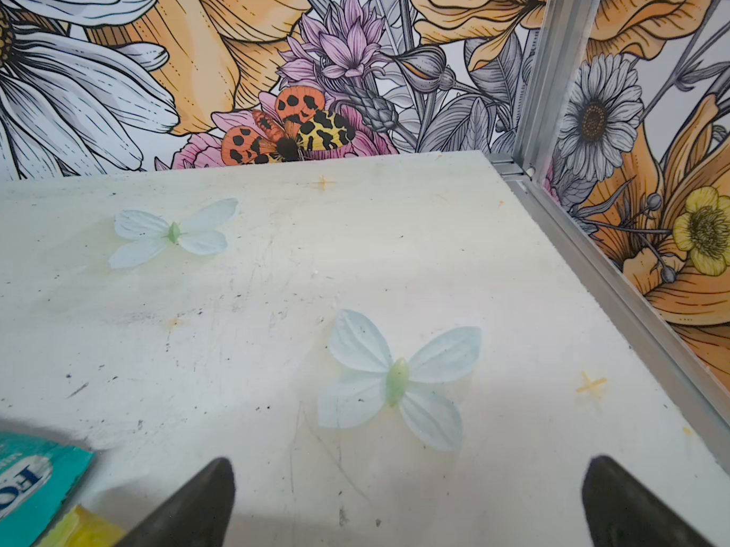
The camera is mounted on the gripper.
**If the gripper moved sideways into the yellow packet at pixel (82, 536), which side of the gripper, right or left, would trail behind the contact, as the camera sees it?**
Right.

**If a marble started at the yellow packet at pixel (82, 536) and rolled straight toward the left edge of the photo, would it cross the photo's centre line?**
No.

